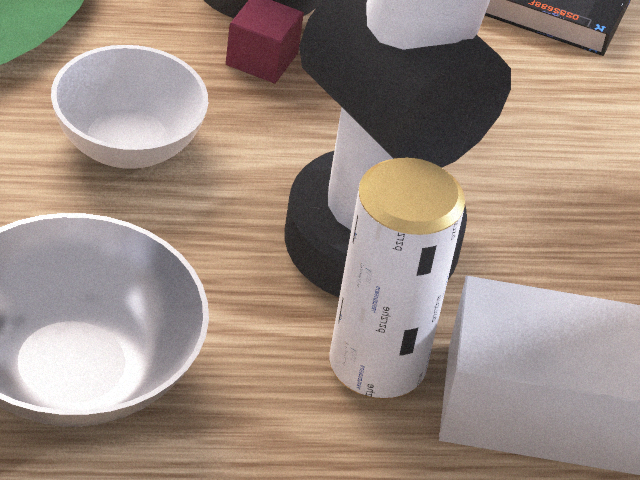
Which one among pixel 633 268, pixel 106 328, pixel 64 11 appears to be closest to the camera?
pixel 106 328

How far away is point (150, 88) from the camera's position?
46.43 inches

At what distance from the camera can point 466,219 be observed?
110.7 cm

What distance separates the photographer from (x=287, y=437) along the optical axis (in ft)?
3.359

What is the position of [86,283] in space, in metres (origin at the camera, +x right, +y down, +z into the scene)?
(-0.126, 0.024, 1.065)

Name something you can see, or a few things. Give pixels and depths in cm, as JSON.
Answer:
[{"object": "can", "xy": [395, 276], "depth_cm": 97.7}]

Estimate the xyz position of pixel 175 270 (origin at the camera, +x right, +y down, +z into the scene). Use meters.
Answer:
(-0.077, 0.016, 1.045)

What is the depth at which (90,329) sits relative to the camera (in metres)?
1.055

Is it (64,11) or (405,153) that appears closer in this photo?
(405,153)

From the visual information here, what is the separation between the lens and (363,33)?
1.005 metres

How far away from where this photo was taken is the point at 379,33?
39.27 inches

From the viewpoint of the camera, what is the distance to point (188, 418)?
1.025 m

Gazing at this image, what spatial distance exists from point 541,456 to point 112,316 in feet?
0.790

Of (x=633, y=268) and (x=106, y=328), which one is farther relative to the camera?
(x=633, y=268)

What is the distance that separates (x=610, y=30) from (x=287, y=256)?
0.291 m

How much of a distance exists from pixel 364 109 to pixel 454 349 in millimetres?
135

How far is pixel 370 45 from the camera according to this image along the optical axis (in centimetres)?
100.1

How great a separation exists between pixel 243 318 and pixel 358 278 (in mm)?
108
